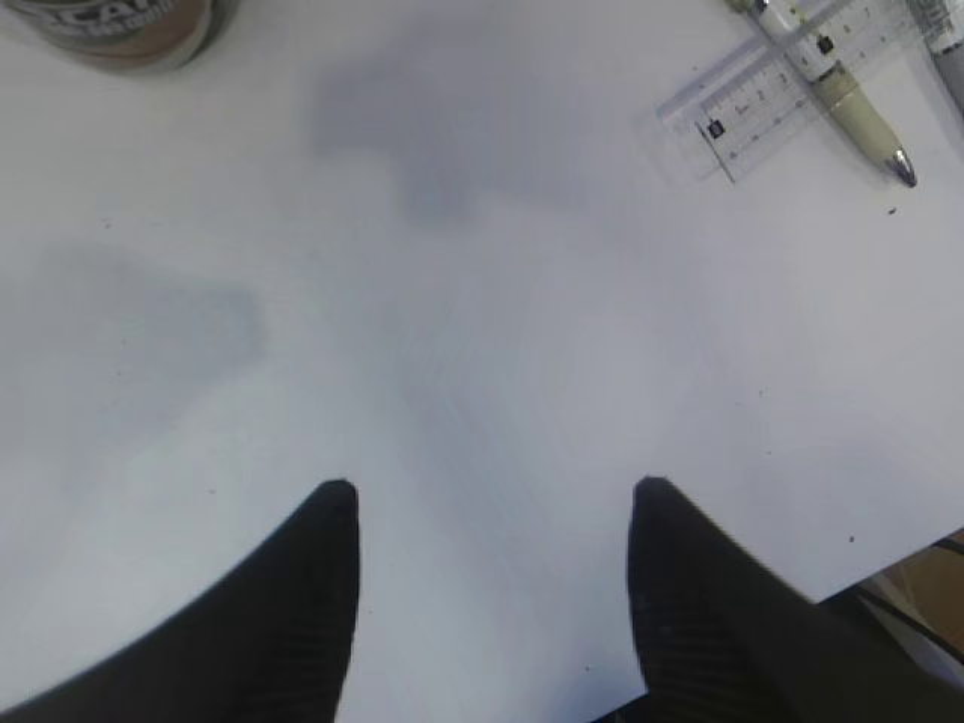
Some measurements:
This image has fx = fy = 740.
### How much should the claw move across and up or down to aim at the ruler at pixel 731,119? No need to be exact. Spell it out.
right: nine centimetres and up: five centimetres

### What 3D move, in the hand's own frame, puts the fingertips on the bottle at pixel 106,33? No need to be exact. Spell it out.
left: ten centimetres, up: eight centimetres and forward: ten centimetres

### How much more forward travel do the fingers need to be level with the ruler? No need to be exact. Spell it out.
seventeen centimetres

